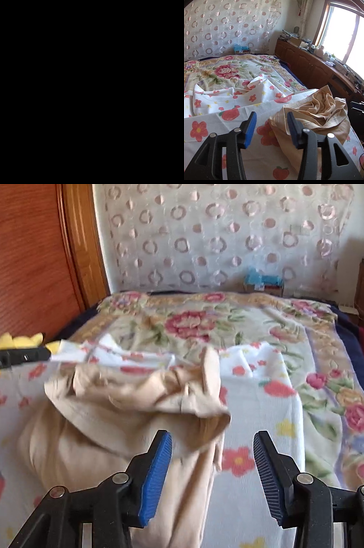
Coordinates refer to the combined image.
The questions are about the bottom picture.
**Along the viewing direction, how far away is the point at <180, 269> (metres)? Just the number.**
1.87

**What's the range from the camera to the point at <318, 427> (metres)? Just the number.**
0.49

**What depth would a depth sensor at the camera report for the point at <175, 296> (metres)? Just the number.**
1.32

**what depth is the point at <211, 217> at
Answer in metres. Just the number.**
1.51

